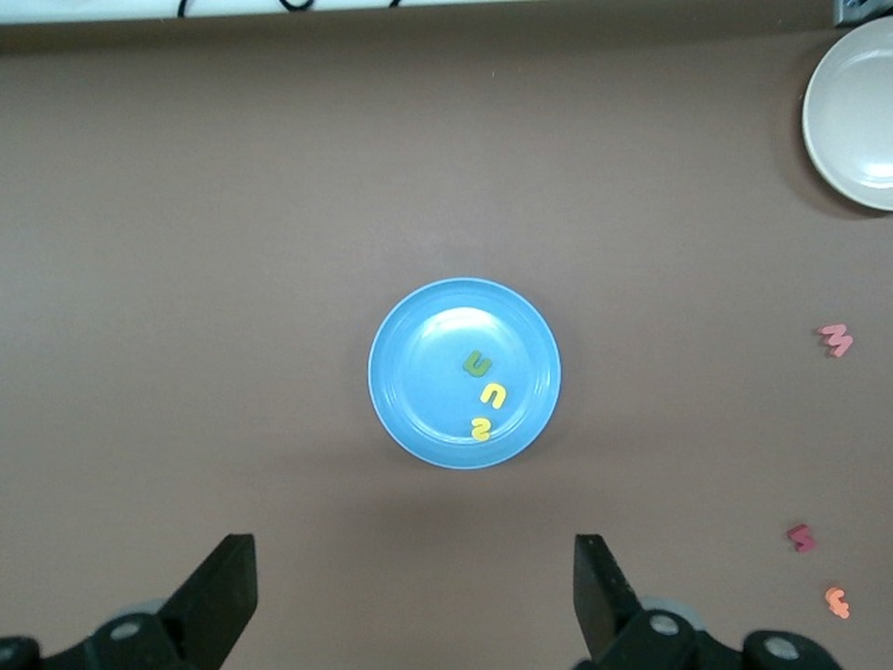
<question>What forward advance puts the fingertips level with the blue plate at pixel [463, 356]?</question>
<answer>0.414m</answer>
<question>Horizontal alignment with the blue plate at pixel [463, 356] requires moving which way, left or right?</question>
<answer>right</answer>
